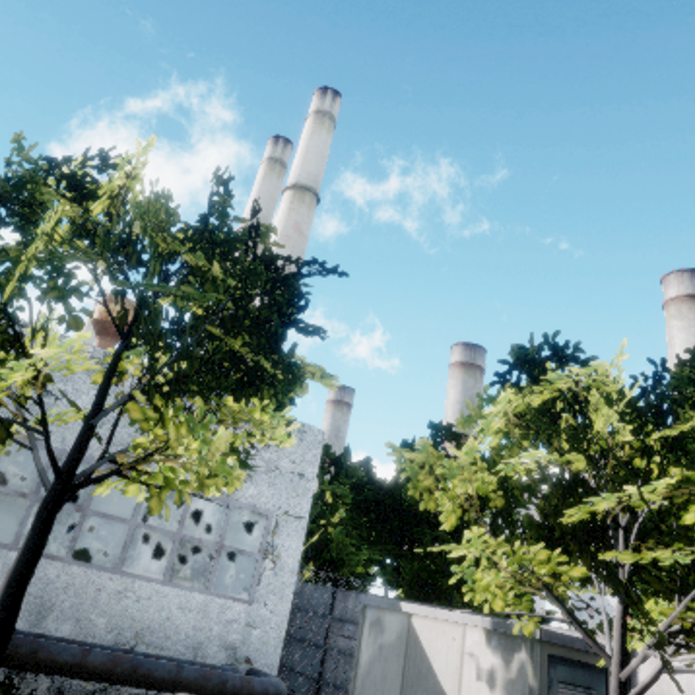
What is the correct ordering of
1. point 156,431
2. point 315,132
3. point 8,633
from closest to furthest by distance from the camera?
point 8,633
point 156,431
point 315,132

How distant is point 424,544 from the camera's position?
23402mm

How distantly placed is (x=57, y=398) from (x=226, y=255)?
8.89 meters

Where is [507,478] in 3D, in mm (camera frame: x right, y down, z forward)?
(6168, 4831, 25503)

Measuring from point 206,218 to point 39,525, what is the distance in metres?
5.83

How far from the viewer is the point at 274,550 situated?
63.8ft

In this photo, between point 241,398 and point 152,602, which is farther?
point 152,602

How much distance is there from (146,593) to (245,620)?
297cm

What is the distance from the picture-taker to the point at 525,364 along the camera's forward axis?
32.1 feet

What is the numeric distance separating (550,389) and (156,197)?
687 centimetres

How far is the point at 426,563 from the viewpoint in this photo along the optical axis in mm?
23569

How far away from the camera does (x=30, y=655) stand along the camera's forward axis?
1371 centimetres

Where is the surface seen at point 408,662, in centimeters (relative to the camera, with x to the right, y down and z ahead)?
(125, 646, 1443)

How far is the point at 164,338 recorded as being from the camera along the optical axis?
11.2m

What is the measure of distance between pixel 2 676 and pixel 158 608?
11.9 feet

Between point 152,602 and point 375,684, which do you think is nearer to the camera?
point 375,684

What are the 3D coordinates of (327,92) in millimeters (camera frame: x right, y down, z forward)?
(-1391, -17320, 39670)

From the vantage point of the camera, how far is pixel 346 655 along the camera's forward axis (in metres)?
22.4

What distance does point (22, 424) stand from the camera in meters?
10.2

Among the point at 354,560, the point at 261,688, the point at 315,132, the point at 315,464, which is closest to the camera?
the point at 261,688

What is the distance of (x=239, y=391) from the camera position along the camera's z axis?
1171cm

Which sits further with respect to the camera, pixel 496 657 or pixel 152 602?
pixel 152 602

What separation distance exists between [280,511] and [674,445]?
1301cm
